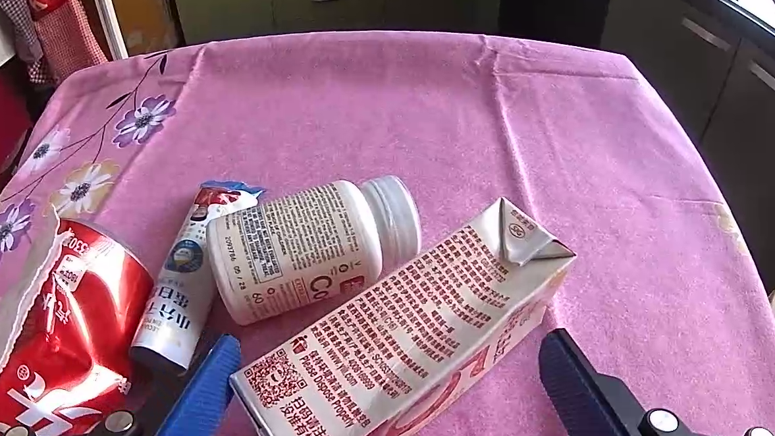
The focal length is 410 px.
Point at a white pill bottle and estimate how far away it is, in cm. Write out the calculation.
Pixel: (309, 250)
Endpoints: (214, 277), (418, 217)
Span in pixels = sqrt((418 - 214)^2 + (277 - 217)^2) = 213 px
True span ≈ 8.5 cm
Depth = focal length * true span / span in pixels = 410 * 8.5 / 213 = 16.4 cm
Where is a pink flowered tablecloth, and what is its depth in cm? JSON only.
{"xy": [454, 112], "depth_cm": 28.4}
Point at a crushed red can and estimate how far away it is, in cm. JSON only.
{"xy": [58, 342], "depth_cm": 10.7}
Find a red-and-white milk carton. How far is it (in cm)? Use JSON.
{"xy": [409, 342], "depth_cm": 11.3}
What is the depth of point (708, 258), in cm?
18.8
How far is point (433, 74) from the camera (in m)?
0.312
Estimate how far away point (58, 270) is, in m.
0.117
